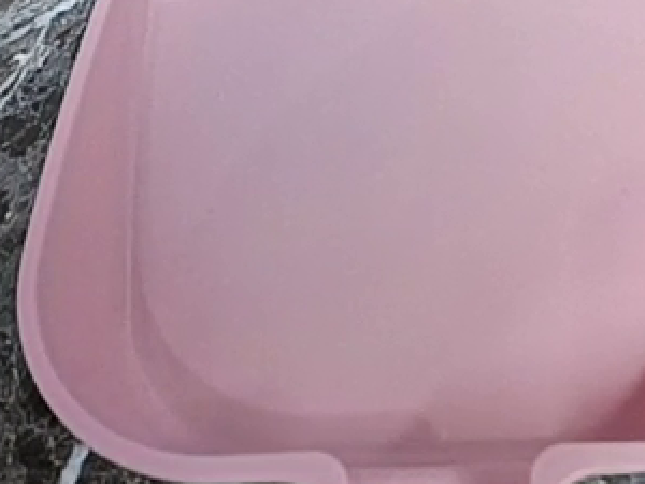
**How far is the point at [287, 280] away from the point at [383, 446]?
[A] 5.9cm [B] 9.9cm [C] 3.5cm [D] 16.7cm**
C

**Which has the lower depth value, the point at [383, 446] or the point at [467, 26]?
[A] the point at [383, 446] [B] the point at [467, 26]**
A

**What distance separates the point at [287, 280] from the camera?
[A] 13.6cm [B] 19.8cm**
A

**So how far away from us is the point at [179, 220] in this picture?
[A] 14.4cm [B] 26.2cm**
A

**Determine whether the point at [536, 312] or the point at [145, 100] is closer to the camera.
[A] the point at [536, 312] [B] the point at [145, 100]**
A

